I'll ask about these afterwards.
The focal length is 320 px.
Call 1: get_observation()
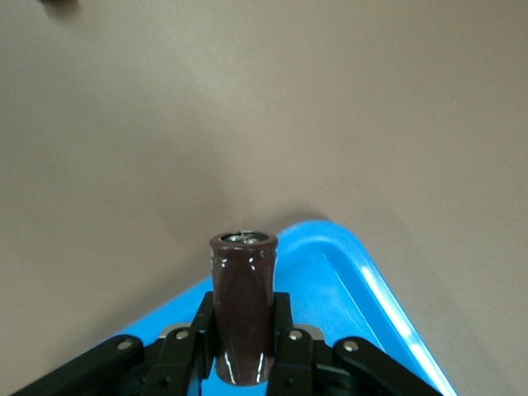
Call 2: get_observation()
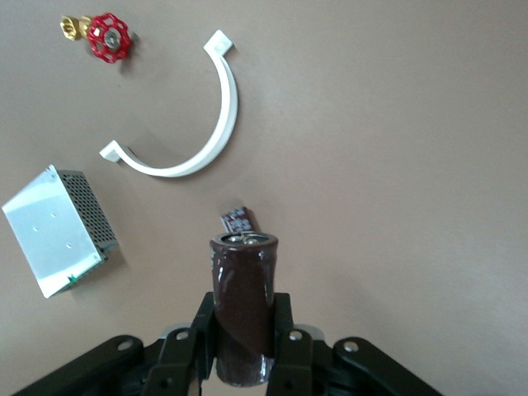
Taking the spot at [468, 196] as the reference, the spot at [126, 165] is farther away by 9.4 centimetres.
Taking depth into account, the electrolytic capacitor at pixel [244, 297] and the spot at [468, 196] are 26.4 centimetres apart.
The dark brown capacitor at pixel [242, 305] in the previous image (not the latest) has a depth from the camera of 12.8 centimetres.
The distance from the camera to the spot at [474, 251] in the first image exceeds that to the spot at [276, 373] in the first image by 15.3 centimetres.
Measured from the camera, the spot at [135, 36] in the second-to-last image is 26.3 centimetres away.
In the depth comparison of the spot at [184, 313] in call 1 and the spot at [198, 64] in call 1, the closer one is the spot at [184, 313] in call 1.
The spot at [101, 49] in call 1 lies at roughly 26.4 centimetres from the camera.
